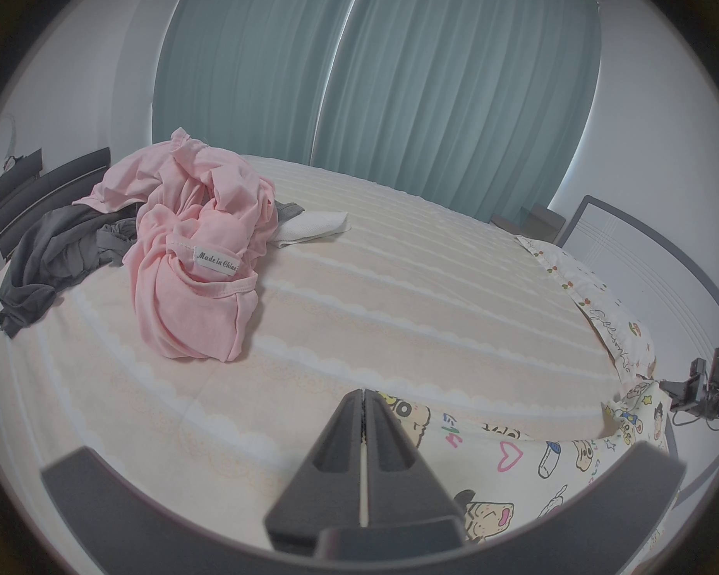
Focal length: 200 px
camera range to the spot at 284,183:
57.0 cm
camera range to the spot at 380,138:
100.4 cm
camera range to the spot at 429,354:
19.4 cm
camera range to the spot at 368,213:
50.5 cm
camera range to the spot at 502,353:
21.6 cm
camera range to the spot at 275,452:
10.0 cm
